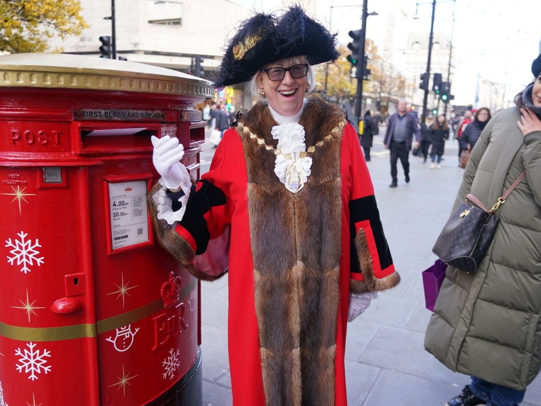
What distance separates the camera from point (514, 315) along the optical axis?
95.3 inches

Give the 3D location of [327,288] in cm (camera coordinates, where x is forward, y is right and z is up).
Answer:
(187, 21, -32)

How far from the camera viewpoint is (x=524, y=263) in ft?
7.80

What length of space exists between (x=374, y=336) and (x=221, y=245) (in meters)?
2.02

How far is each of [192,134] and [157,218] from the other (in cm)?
54

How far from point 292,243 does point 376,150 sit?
21.2 meters

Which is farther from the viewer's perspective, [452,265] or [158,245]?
[452,265]

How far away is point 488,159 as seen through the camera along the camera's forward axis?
254 centimetres

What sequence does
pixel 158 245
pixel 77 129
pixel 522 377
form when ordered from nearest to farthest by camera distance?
pixel 77 129, pixel 158 245, pixel 522 377

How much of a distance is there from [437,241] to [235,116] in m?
1.30

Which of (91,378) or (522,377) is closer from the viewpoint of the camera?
(91,378)

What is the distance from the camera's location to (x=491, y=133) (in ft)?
8.61

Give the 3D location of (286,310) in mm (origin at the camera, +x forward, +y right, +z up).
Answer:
(1833, 60, -396)

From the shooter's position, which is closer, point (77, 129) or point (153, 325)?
point (77, 129)

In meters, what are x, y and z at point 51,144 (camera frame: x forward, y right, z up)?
(1.52, -0.66, 0.17)

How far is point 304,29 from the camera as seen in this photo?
6.02 ft

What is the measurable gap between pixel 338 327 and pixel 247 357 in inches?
14.3

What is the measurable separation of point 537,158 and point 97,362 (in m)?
2.04

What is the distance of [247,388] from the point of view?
187cm

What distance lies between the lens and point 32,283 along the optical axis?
1.60 meters

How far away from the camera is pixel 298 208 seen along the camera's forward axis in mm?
1845

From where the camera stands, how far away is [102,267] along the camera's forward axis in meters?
1.66

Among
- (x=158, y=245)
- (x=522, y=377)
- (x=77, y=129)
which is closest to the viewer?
(x=77, y=129)
